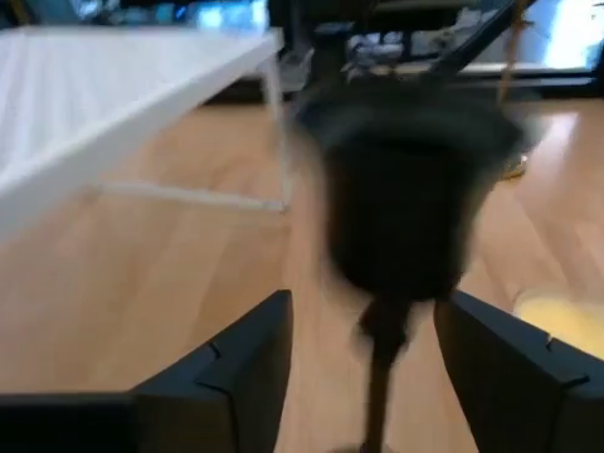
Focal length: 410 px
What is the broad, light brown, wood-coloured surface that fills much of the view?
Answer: A floor
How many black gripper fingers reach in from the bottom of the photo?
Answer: Two
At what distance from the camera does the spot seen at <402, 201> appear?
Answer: Approximately 7.5 centimeters
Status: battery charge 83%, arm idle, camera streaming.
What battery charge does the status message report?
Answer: 83%
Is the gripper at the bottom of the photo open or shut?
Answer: Open
